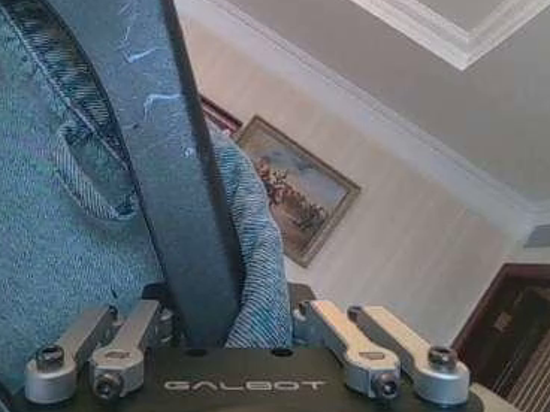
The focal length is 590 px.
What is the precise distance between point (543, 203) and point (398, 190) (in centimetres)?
82.4

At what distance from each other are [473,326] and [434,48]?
1.713m

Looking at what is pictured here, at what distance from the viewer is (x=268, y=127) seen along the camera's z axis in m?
3.726

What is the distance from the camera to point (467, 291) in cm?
379.4

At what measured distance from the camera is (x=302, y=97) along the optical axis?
376.4cm

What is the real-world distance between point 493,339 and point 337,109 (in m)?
1.637

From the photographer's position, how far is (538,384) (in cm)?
267.9

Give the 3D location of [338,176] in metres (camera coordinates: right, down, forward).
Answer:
(0.387, -0.189, 3.751)

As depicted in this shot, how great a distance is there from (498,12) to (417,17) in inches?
16.11

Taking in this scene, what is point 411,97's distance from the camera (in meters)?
3.435

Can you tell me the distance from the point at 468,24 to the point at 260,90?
4.634 feet

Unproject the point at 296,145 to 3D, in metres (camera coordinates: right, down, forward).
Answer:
(0.128, -0.388, 3.738)

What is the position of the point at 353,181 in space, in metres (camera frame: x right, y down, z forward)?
(0.480, -0.161, 3.764)

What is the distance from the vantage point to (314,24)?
3.288 metres

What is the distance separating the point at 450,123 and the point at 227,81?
136.1cm

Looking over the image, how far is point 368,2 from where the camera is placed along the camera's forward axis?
2.806m

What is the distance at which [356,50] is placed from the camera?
10.739 feet

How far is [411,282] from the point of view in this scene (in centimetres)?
376.2
